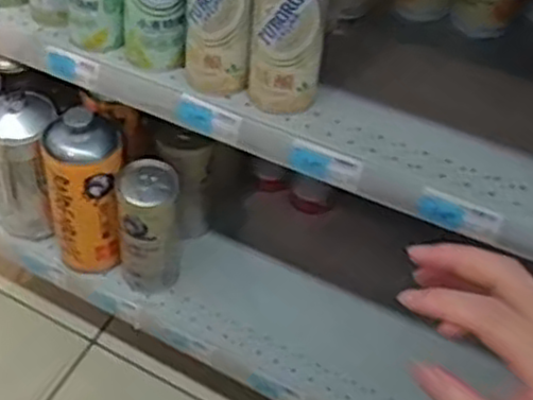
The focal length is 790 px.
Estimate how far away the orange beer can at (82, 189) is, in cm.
110.8
